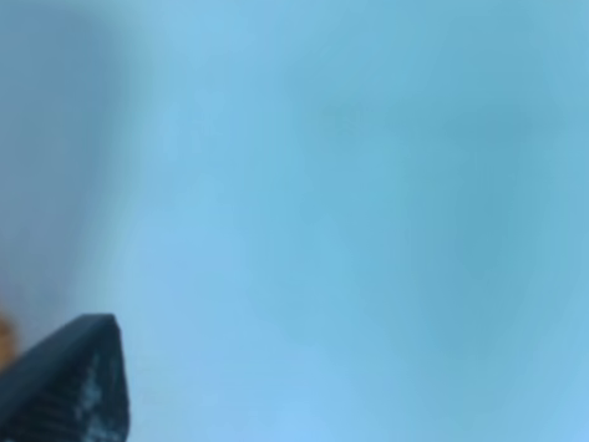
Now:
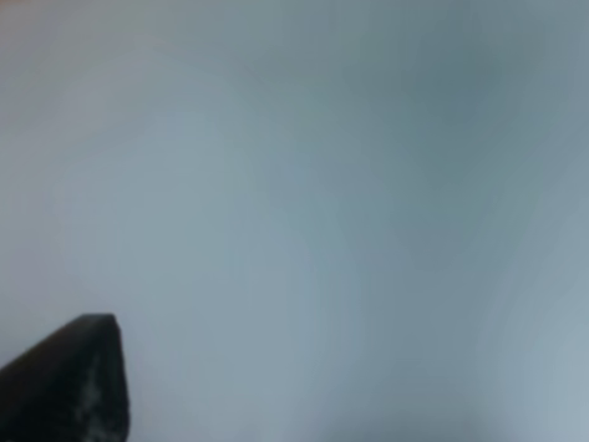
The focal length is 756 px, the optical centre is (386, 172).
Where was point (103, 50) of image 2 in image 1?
out of view
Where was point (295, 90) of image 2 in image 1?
out of view
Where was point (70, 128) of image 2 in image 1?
out of view
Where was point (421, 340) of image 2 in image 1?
out of view
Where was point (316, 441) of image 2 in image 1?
out of view
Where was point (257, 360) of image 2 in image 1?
out of view
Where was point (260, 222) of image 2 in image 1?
out of view
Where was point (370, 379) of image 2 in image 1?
out of view
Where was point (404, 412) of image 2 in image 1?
out of view
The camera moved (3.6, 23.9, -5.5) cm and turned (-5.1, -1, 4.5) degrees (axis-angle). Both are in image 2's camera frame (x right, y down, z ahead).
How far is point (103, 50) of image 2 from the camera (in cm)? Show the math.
In image 1: out of view, so can't triangulate
Depth ~ 38.7 cm
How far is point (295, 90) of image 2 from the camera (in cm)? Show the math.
In image 1: out of view, so can't triangulate
Depth ~ 38.5 cm
